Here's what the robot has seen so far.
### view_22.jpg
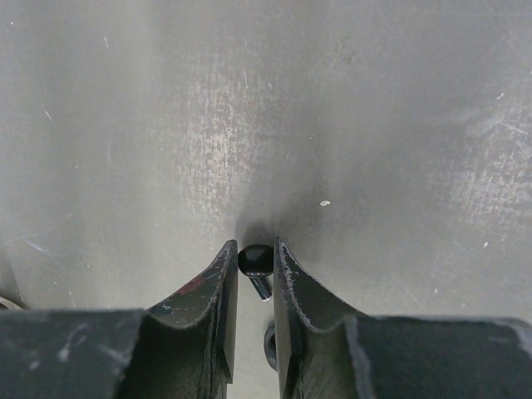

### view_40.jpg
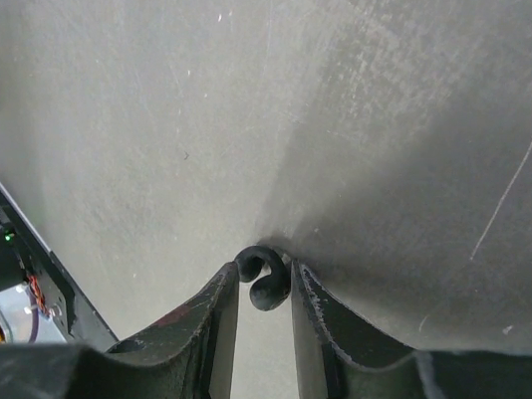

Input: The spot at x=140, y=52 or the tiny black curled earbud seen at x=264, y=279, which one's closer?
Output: It's the tiny black curled earbud seen at x=264, y=279.
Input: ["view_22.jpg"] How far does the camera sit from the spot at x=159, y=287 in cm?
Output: About 18.4 cm from the camera.
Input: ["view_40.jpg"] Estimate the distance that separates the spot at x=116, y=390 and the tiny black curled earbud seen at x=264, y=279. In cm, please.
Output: They're about 11.7 cm apart.
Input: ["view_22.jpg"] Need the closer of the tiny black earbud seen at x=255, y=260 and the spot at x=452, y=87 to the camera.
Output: The spot at x=452, y=87 is nearer the lens.
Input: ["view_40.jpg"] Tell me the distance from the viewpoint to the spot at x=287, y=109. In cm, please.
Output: Looks like 13.1 cm.
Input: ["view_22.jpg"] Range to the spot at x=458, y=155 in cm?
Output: The depth is 11.6 cm.
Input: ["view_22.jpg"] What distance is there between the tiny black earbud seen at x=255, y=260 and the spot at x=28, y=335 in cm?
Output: About 11.8 cm.
